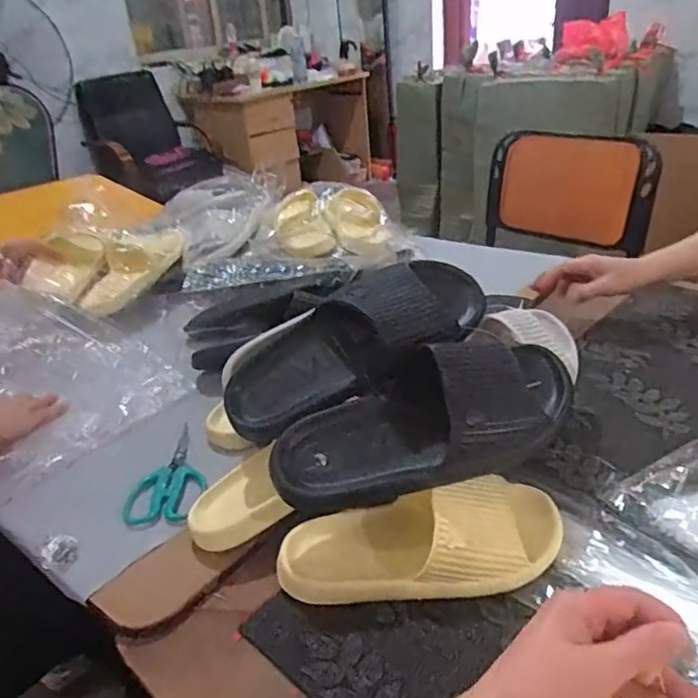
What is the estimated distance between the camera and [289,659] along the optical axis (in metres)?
0.48

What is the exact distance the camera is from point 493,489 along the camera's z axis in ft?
1.81

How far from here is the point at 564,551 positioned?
53.9 centimetres

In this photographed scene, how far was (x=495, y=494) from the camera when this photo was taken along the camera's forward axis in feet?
1.80

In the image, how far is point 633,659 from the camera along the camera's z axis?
346mm

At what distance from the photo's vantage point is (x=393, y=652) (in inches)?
18.82

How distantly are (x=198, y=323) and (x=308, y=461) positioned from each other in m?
0.50

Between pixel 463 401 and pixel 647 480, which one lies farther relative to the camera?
pixel 647 480

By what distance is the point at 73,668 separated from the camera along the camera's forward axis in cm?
111.3

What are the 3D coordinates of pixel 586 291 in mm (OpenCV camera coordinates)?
(342, -83, 874)

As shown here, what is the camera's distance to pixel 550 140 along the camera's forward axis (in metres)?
1.68

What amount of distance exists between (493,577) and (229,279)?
0.59 meters

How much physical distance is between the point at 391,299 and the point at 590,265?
45.2cm

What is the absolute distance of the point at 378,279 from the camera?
1.938 feet

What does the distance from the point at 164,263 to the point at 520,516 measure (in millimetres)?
756

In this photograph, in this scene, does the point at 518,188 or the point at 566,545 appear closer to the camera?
the point at 566,545

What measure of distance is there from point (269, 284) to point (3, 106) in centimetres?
113.2

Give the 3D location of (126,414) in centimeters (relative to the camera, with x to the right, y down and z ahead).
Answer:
(-28.0, 8.2, 76.3)

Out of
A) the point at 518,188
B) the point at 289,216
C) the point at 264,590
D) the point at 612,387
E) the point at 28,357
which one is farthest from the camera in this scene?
the point at 518,188

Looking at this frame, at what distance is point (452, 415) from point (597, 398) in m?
0.33

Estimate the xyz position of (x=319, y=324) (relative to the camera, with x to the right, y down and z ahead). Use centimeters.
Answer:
(-3.0, -2.5, 61.6)

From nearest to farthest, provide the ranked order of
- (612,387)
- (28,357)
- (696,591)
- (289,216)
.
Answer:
(696,591)
(612,387)
(28,357)
(289,216)

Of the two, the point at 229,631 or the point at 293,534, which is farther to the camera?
the point at 293,534
